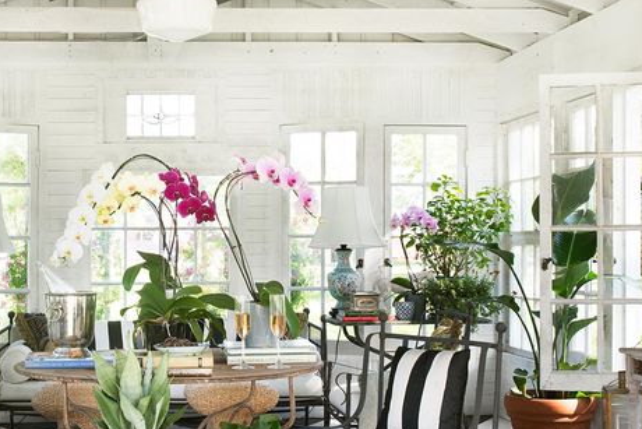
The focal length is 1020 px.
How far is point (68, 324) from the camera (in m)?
4.64
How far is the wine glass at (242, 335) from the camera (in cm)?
435.9
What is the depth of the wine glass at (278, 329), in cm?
445.3
